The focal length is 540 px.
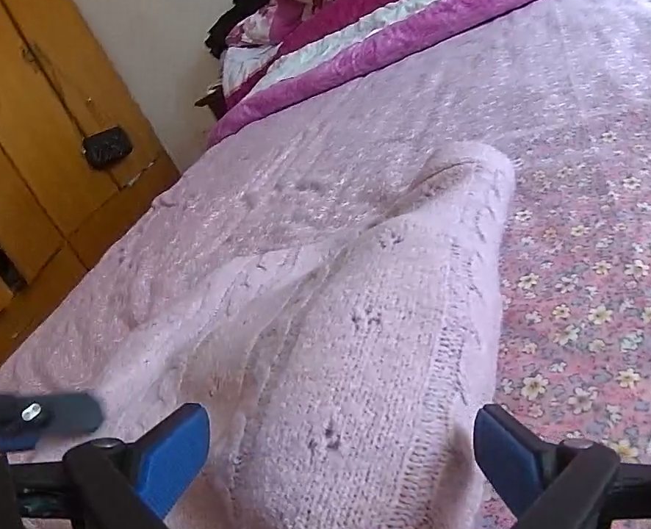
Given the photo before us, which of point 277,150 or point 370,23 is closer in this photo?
point 277,150

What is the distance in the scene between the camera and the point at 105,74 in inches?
96.39

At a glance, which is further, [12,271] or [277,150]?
[12,271]

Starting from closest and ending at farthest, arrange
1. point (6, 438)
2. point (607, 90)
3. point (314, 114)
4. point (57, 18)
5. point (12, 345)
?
point (6, 438)
point (607, 90)
point (314, 114)
point (12, 345)
point (57, 18)

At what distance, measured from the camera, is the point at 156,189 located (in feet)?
8.612

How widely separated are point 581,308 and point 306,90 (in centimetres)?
109.8

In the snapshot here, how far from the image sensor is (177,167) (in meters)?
2.783

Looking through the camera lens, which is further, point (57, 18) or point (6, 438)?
point (57, 18)

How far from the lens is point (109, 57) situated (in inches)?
98.01

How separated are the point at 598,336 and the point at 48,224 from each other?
2274 millimetres

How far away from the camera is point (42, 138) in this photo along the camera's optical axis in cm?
211.3

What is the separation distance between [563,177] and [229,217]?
0.449m

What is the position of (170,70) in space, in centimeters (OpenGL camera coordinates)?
(-74.0, 92.7, -244.4)

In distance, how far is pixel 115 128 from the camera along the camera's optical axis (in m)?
2.379

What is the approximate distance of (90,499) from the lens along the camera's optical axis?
0.232ft

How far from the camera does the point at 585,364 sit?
18.6 cm

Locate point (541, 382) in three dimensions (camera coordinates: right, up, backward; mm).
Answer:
(81, -44, -192)

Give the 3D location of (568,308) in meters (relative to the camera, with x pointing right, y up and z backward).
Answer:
(0.103, -0.018, -0.217)

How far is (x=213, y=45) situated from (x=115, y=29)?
0.720m

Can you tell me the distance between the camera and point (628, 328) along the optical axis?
0.187 metres

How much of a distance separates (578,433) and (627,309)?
6.3 centimetres

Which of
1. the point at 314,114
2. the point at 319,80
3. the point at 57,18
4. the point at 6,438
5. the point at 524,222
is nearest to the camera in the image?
the point at 6,438

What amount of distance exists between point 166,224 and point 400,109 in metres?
0.418
